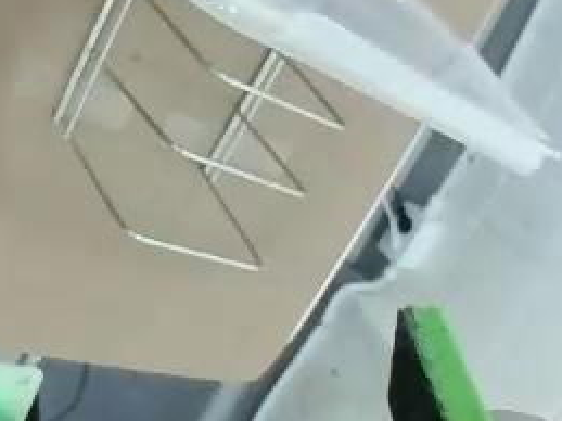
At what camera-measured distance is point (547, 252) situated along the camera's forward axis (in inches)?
61.27

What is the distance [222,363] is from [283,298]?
0.169 feet

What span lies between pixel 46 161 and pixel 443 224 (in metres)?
1.554

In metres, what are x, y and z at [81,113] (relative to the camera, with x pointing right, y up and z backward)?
(-0.088, 0.043, -0.340)

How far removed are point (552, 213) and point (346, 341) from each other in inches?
21.40

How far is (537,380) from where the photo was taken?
1.533 meters

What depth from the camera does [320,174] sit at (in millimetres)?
416

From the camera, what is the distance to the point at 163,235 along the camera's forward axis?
15.32 inches

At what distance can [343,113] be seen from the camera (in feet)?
1.326

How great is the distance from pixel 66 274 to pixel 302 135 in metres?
0.137

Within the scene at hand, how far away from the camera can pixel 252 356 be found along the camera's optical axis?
17.94 inches

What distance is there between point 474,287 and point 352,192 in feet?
4.440

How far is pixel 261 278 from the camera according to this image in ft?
1.412

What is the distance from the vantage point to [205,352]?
43.7 centimetres

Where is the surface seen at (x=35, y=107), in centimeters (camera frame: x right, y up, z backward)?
(-10.6, 4.4, -32.9)

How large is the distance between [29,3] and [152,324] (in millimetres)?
184

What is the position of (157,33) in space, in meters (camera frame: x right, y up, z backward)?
(-0.054, 0.078, -0.338)

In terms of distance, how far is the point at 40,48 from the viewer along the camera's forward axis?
1.041 feet
